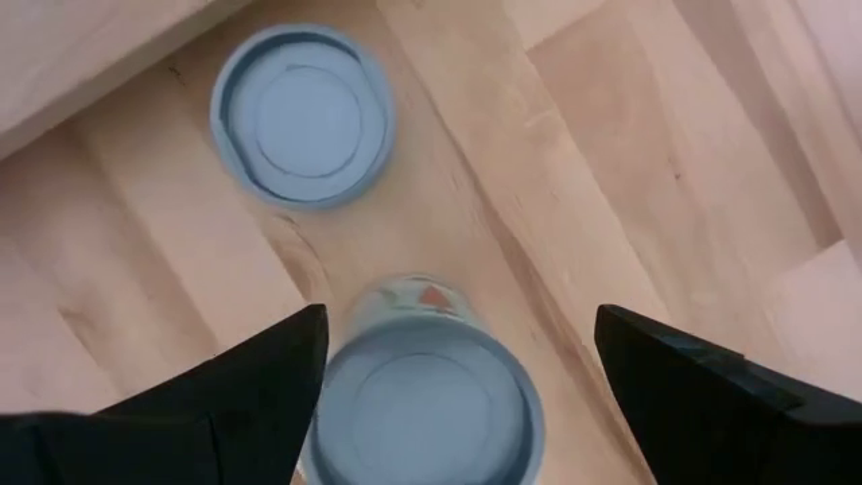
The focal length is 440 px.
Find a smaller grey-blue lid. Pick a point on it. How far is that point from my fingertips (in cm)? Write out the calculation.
Where the fingertips would meet: pixel (470, 319), depth ~ 10.9 cm
Smaller grey-blue lid: pixel (303, 107), depth ~ 15.6 cm
Forward = object depth - fingertip depth = 15.6 - 10.9 = 4.7 cm
Right of the fingertips ~ -5.5 cm
Down from the fingertips ~ -6.8 cm
Straight-line distance = sqrt(forward**2 + right**2 + down**2) = sqrt(4.7**2 + (-5.5)**2 + (-6.8)**2) = 9.9 cm
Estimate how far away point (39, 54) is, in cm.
13.5
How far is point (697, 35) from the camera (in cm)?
19.4
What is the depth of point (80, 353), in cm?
18.3
